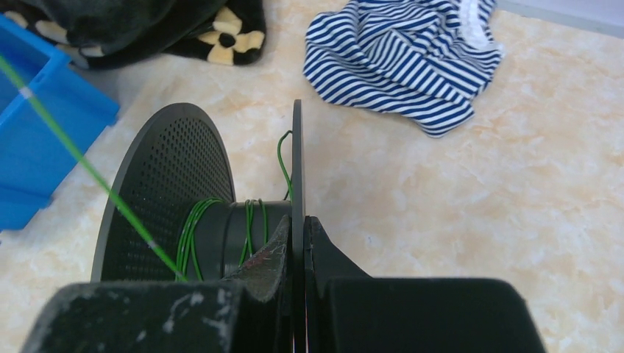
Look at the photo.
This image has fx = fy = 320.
<question>Range to point (447, 232)? Answer in centimetres. No need to be exact.</question>
<answer>35</answer>
<question>Say how much deeper point (296, 85) sits than point (560, 340). Answer in centimetres. No need to be exact.</question>
<answer>11</answer>
<question>Is point (35, 170) nearer the camera than point (110, 293) is?</question>
<answer>No.</answer>
<question>When you look at this photo, can you tell me which of the two, point (476, 243) or point (52, 254), is positioned farther away from the camera that took it?</question>
<answer>point (52, 254)</answer>
<question>Quick check: how far is point (560, 340) from point (52, 254)? Answer in centimetres. No need to be exact.</question>
<answer>59</answer>
<question>distance from point (447, 232) to point (110, 293)? Answer in centimetres. No need to be exact.</question>
<answer>36</answer>
